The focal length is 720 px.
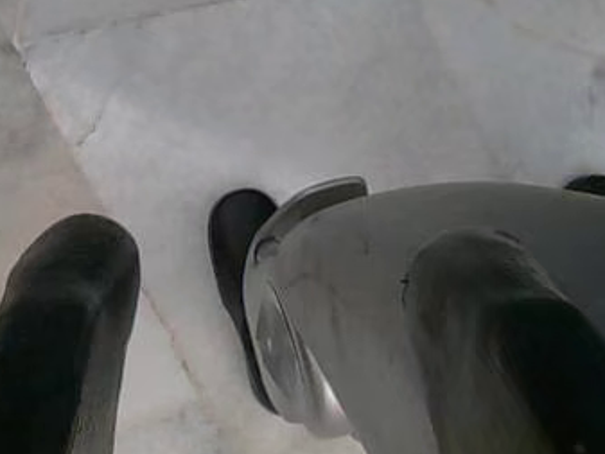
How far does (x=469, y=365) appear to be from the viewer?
0.084 m

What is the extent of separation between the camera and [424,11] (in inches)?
23.86

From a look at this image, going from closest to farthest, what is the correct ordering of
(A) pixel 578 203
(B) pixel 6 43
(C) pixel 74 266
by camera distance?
(C) pixel 74 266, (A) pixel 578 203, (B) pixel 6 43

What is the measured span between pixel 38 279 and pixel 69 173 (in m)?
0.520

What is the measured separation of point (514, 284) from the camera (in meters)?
0.087

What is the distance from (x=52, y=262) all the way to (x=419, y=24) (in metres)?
0.566

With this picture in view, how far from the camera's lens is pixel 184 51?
0.577 metres

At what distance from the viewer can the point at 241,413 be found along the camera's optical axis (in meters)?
0.598

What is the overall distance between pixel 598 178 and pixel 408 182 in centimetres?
16.0

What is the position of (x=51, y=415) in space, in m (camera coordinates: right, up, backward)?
(-0.021, -0.016, -0.059)

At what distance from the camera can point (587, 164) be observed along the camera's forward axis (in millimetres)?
633

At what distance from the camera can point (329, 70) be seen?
596 mm

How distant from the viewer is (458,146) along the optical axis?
61.6 centimetres

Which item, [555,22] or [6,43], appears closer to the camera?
[6,43]

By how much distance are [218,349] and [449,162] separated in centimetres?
24.7

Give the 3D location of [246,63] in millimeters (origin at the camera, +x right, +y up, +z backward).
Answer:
(-47, 132, -585)

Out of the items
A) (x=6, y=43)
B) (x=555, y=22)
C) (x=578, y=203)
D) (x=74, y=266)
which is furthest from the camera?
(x=555, y=22)

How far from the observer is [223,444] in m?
0.597

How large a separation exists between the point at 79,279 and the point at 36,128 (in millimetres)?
529

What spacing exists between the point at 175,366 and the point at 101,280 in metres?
0.526

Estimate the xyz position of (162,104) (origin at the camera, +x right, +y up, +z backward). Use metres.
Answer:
(-0.115, 0.099, -0.576)

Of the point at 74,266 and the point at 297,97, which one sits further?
the point at 297,97

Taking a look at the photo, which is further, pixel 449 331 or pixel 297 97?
pixel 297 97
